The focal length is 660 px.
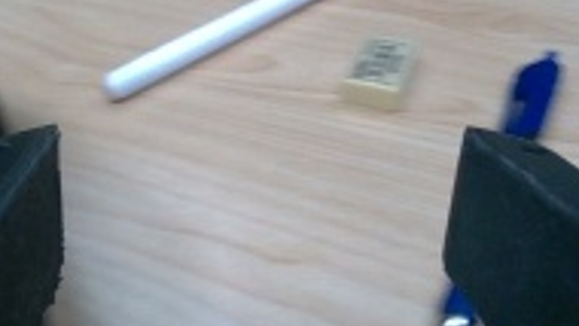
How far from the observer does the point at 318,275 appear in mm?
220

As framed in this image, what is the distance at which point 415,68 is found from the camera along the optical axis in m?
0.29

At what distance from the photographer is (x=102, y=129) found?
0.886 ft

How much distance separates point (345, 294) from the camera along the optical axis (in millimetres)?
215

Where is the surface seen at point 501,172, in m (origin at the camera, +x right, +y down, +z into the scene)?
(0.028, 0.001, 0.093)

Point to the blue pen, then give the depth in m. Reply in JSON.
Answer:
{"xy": [531, 99], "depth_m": 0.260}

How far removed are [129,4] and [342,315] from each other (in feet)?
0.67

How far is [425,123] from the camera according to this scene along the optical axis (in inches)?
10.48

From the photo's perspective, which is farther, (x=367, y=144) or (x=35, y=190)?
(x=367, y=144)

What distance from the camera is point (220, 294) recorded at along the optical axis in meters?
0.22

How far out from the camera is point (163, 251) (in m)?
0.23

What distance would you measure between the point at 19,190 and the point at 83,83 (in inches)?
8.87

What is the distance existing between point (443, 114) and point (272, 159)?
0.07m

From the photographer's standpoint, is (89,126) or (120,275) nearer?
(120,275)

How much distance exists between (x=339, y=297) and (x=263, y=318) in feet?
0.08

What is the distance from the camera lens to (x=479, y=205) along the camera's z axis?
9.9 cm

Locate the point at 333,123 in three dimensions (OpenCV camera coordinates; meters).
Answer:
(0.017, -0.016, 0.268)
